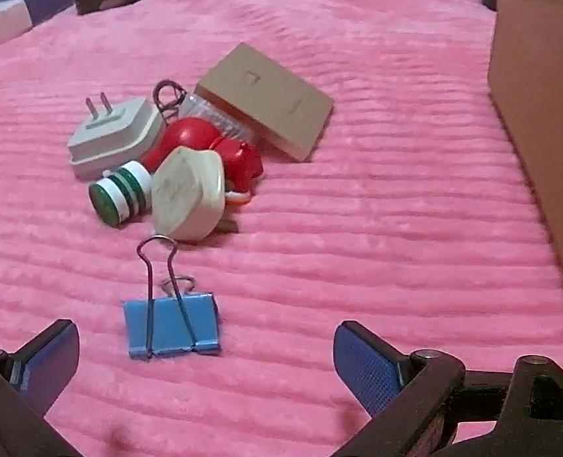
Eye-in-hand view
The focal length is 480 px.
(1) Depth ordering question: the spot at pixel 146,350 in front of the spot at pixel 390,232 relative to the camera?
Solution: yes
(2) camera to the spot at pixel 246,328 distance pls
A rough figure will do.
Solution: 22 centimeters or so.
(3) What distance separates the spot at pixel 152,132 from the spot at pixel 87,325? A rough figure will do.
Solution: Around 16 centimeters.
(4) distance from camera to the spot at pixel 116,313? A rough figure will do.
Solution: I'd say 23 centimeters.
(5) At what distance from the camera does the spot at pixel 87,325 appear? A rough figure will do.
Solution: The depth is 22 centimeters.
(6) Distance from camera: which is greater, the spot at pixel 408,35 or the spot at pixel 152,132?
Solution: The more distant is the spot at pixel 408,35.
